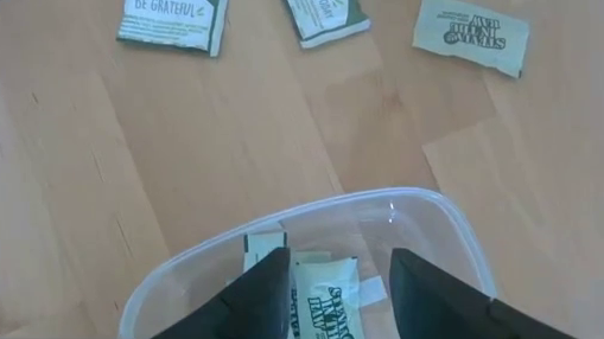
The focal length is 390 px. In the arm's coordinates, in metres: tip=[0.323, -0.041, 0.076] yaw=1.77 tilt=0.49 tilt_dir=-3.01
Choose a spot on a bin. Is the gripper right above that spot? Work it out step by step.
Bin: at (424, 216)
Spot straight below the gripper: (322, 265)
Offset right in the image ~ 0.055 m
Offset up in the image ~ 0.026 m
Image right, in the arm's axes = (cos(yaw), sin(yaw)) = (cos(1.77), sin(1.77)) = (-0.198, 0.980)
Image up, in the arm's axes = (-sin(yaw), cos(yaw)) = (-0.980, -0.198)
Move = offset right * image right + offset up * image up = 0.055 * (-0.198, 0.980) + 0.026 * (-0.980, -0.198) = (-0.036, 0.049) m
Goal = tip + move = (0.323, -0.041) + (-0.036, 0.049) = (0.287, 0.008) m
Distance to move = sqrt((-0.036)**2 + 0.049**2) = 0.061 m
Lined up (within 0.02 m)? 0.061 >= 0.02, so no
